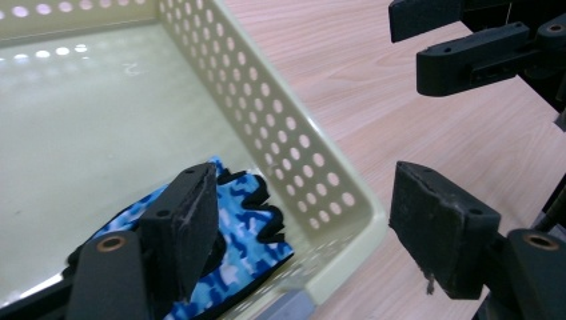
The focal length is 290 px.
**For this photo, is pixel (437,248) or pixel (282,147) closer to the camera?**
Pixel (437,248).

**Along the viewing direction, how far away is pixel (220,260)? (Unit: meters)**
0.179 metres.

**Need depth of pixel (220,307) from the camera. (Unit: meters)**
0.169 metres.

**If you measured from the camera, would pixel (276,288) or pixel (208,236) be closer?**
Pixel (208,236).

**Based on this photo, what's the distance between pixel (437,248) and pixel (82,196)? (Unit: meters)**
0.210 metres.

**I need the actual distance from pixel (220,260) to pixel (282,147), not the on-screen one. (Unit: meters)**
0.085 metres.

